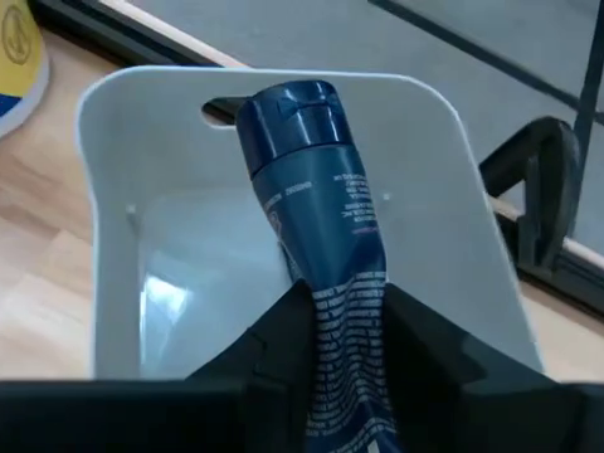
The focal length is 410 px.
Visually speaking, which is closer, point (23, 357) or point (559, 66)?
point (23, 357)

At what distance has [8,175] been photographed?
0.200m

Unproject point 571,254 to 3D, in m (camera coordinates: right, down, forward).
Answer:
(0.148, 0.016, 0.221)

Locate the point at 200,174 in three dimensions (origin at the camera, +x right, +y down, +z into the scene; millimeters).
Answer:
(-48, -25, 196)

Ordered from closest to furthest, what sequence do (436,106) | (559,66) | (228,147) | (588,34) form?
1. (436,106)
2. (228,147)
3. (559,66)
4. (588,34)

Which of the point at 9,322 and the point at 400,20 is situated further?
the point at 400,20

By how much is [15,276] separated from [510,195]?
0.288 metres

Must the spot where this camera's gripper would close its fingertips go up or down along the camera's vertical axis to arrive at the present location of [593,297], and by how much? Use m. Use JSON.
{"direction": "down", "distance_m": 0.020}

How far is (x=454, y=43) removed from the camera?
163.6 cm

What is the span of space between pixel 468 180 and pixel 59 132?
0.201 meters

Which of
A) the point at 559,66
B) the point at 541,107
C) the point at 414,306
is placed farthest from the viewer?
the point at 559,66

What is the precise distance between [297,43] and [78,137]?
1.471 m

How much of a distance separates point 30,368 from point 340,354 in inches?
5.90

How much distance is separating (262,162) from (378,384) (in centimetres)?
5.6

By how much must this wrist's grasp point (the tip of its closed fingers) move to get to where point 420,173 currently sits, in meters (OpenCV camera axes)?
(0.039, -0.042, 0.066)

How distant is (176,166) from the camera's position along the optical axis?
0.186 meters

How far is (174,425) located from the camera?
0.036 m

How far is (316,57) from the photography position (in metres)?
1.453

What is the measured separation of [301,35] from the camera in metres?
1.480

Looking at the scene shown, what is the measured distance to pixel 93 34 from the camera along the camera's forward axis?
22.4cm

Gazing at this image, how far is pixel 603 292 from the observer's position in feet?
0.724

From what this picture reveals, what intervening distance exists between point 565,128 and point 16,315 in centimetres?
29.1

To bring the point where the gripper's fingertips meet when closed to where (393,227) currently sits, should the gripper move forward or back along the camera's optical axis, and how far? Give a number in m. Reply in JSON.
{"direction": "forward", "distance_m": 0.088}

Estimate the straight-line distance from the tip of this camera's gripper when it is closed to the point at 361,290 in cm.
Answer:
1.9

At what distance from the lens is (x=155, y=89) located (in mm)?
147

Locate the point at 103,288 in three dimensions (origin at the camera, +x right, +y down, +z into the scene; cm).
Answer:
(-6.6, 2.1, 13.7)
